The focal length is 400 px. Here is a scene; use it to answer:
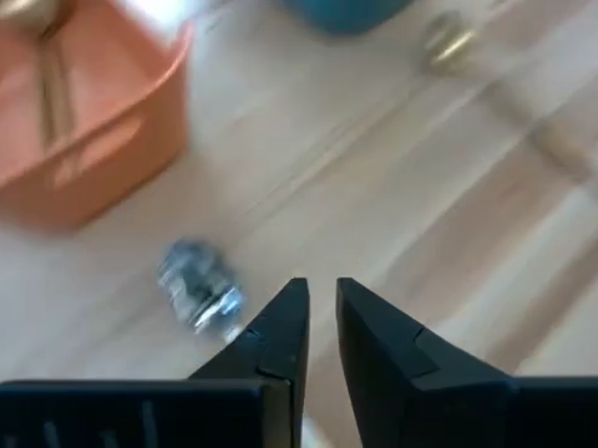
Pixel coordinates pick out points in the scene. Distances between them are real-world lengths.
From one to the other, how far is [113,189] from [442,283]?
194mm

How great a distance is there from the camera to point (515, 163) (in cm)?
26.7

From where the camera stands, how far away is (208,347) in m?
0.210

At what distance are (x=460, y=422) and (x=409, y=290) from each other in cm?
18.8

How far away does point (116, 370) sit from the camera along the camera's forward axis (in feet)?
0.665

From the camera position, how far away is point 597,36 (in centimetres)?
31.6

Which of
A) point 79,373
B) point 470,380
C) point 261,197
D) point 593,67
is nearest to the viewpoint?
point 470,380

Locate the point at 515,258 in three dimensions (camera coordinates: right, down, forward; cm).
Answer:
(12.8, 2.0, 24.2)

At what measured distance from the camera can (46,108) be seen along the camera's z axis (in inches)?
9.92

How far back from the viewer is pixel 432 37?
0.942 feet

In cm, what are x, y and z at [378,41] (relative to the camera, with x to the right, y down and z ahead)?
(5.8, -13.4, 29.9)

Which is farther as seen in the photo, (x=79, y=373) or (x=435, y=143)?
(x=435, y=143)

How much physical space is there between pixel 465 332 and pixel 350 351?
6.28 inches

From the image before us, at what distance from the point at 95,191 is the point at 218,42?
14.6 cm

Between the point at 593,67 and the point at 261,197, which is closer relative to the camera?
the point at 261,197

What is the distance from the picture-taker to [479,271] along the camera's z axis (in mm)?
237

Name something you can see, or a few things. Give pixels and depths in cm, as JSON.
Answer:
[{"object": "spoon", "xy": [202, 290], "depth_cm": 21.7}]

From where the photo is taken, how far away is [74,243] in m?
0.226
